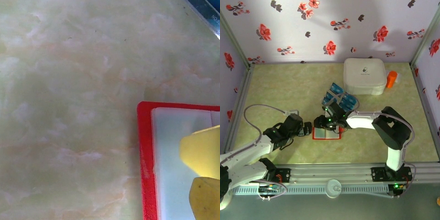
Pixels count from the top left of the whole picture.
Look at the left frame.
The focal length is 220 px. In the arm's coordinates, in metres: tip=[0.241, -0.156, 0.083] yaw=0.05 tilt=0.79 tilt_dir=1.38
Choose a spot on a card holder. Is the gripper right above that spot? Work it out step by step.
Card holder: pixel (145, 173)
Where the gripper would land: (60, 168)
Offset right in the image ≈ 0.064 m
Offset up in the image ≈ -0.002 m
Image right, in the arm's axes = (cos(yaw), sin(yaw)) = (cos(0.05), sin(0.05)) = (0.999, 0.050)
Image up, in the arm's axes = (-sin(yaw), cos(yaw)) = (-0.050, 0.999)
Move = offset right × image right + offset up × image up = 0.064 × (0.999, 0.050) + (-0.002) × (-0.050, 0.999) = (0.064, 0.001) m
New position = tip + move = (0.241, -0.156) + (0.064, 0.001) = (0.305, -0.155) m
Distance to move = √(0.064² + 0.001²) = 0.064 m
Lined up (within 0.02 m)? 0.064 ≥ 0.02, so no
